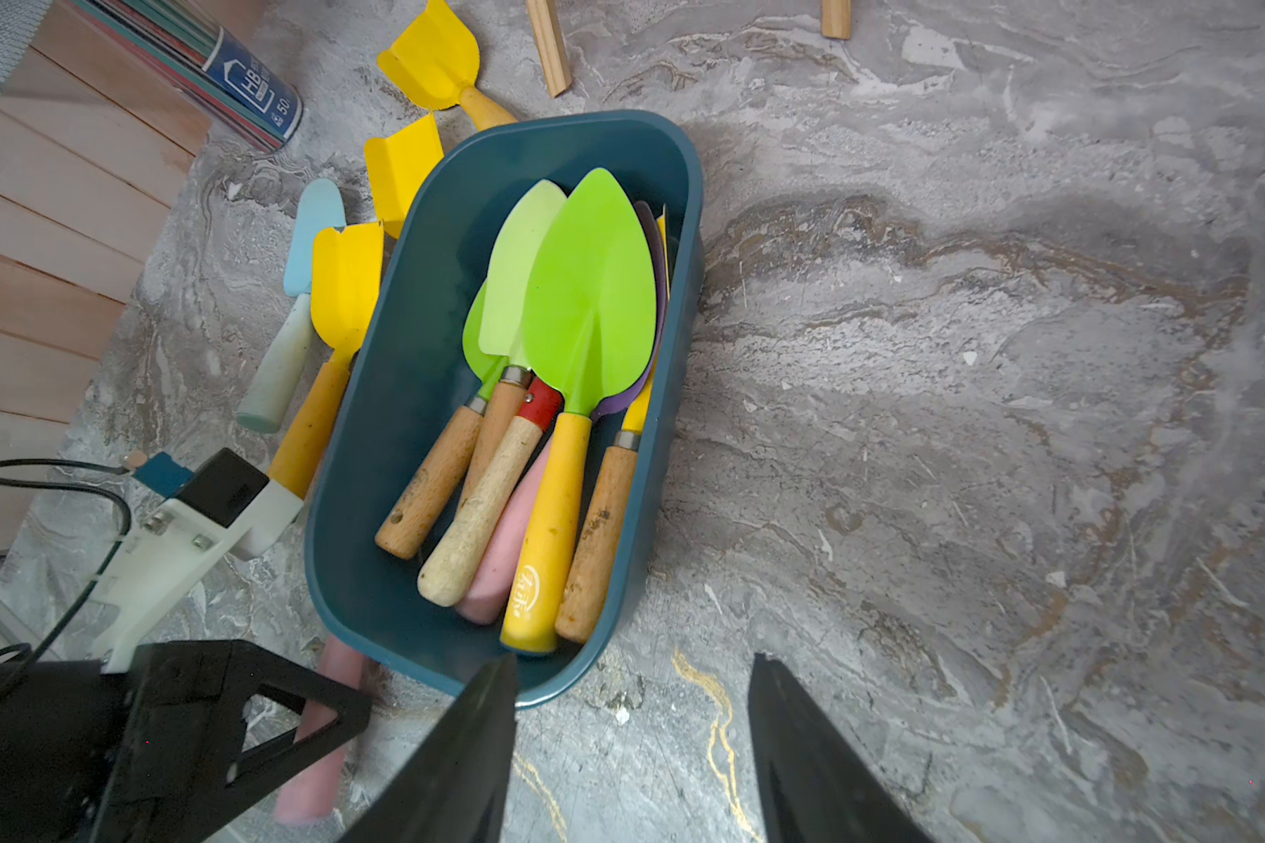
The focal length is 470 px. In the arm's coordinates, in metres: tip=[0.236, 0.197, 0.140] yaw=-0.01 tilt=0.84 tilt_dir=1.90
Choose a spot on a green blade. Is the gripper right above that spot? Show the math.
Green blade: at (590, 285)
Spot straight below the gripper: (742, 628)
Offset right in the image ≈ -0.060 m
Offset up in the image ≈ 0.151 m
Image right, in the arm's axes = (cos(yaw), sin(yaw)) = (cos(-0.01), sin(-0.01)) = (1.000, -0.010)
Image up, in the arm's axes = (-sin(yaw), cos(yaw)) = (0.010, 1.000)
Move = offset right × image right + offset up × image up = -0.060 × (1.000, -0.010) + 0.151 × (0.010, 1.000) = (-0.058, 0.152) m
New position = tip + move = (0.236, 0.197) + (-0.058, 0.152) = (0.178, 0.349) m
Distance to move = √((-0.058)² + 0.152²) = 0.163 m
Lined up (within 0.02 m)? 0.163 ≥ 0.02, so no
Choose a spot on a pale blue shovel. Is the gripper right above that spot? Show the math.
Pale blue shovel: at (263, 408)
Spot straight below the gripper: (742, 628)
Offset right in the image ≈ -0.297 m
Offset up in the image ≈ 0.118 m
Image right, in the arm's axes = (cos(yaw), sin(yaw)) = (cos(-0.01), sin(-0.01)) = (1.000, -0.010)
Image up, in the arm's axes = (-sin(yaw), cos(yaw)) = (0.010, 1.000)
Move = offset right × image right + offset up × image up = -0.297 × (1.000, -0.010) + 0.118 × (0.010, 1.000) = (-0.296, 0.121) m
New position = tip + move = (0.236, 0.197) + (-0.296, 0.121) = (-0.060, 0.318) m
Distance to move = √((-0.296)² + 0.121²) = 0.320 m
Lined up (within 0.02 m)? 0.320 ≥ 0.02, so no
